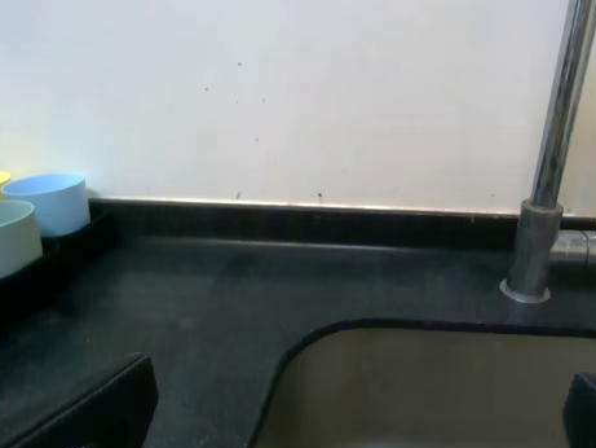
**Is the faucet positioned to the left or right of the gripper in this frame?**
Right.

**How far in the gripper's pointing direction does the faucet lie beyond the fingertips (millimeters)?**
283 mm.

